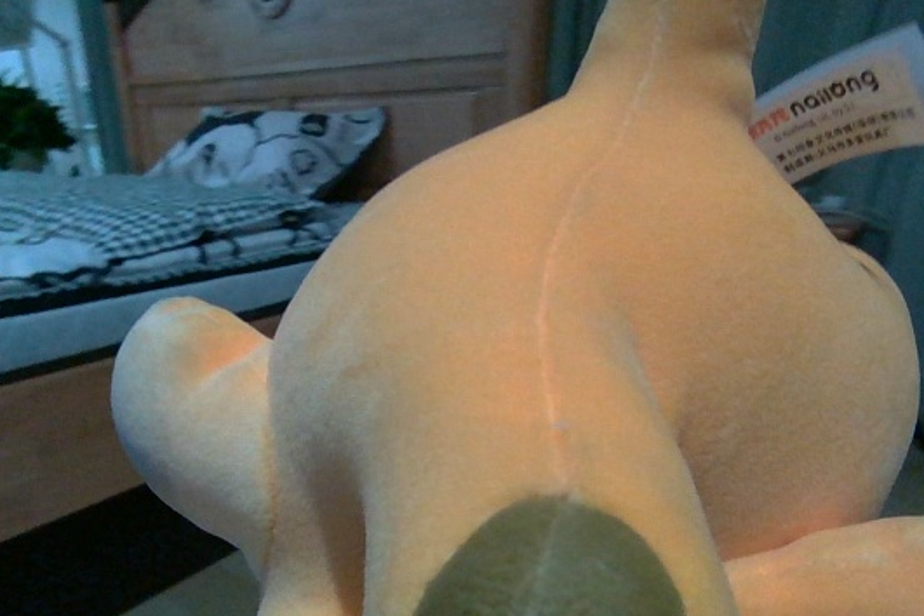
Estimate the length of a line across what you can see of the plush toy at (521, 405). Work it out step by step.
Physical size ~ 15.5 cm
Edge pixels: (113, 405), (916, 405)
Apparent size = 916 - 113 = 803 px
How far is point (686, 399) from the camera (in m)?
0.101
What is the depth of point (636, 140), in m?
0.118
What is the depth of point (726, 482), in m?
0.105
